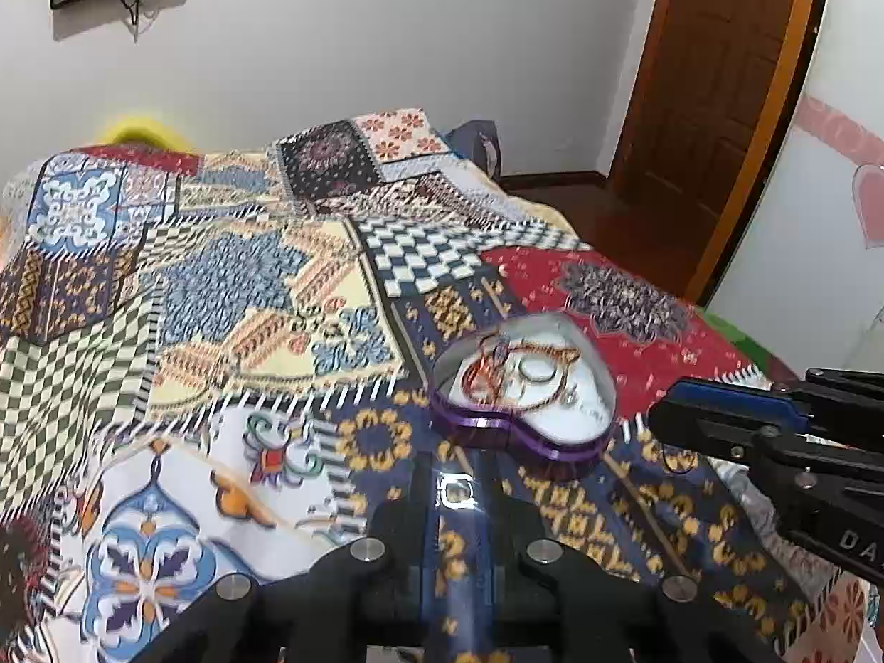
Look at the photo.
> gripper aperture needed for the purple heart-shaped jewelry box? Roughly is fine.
10 cm
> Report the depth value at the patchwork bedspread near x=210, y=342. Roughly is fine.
25 cm
